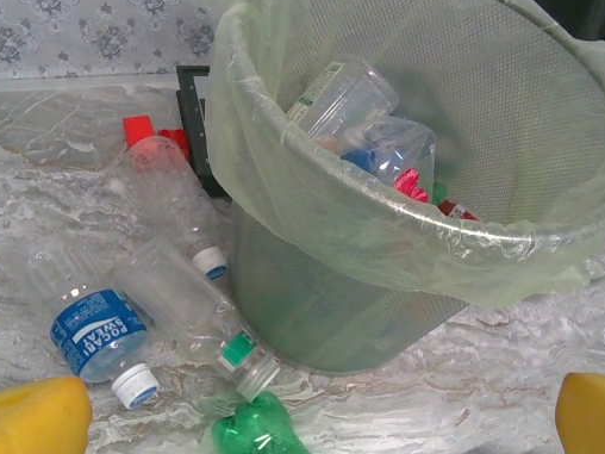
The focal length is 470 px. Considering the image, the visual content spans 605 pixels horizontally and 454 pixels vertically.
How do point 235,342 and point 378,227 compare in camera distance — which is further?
point 235,342

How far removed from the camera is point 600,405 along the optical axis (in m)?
0.078

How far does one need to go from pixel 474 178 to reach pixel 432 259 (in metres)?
0.245

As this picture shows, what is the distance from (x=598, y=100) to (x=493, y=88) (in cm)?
9.3

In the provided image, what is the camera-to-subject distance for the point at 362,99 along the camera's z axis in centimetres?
37.3

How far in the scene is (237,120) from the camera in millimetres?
246

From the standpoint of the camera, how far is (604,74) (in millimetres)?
313

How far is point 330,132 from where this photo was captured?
38.0 cm

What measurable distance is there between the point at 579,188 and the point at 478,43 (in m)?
0.163

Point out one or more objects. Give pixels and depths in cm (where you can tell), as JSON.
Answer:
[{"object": "clear green-banded bottle", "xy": [195, 315]}, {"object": "clear blue-labelled bottle", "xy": [94, 327]}, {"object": "red-capped bottle", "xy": [160, 178], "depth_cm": 47.6}, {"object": "bin", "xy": [320, 297], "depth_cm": 31.3}]

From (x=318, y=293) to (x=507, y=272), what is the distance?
5.02 inches

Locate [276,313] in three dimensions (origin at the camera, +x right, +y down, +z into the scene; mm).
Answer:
(-20, 70, 377)

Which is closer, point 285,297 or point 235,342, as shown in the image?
point 285,297

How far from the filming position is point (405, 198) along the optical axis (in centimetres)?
20.8

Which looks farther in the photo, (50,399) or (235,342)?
(235,342)

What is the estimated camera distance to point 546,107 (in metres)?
0.357

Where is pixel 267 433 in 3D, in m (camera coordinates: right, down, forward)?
(-0.027, 0.157, 0.356)

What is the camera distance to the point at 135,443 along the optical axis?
1.252 feet
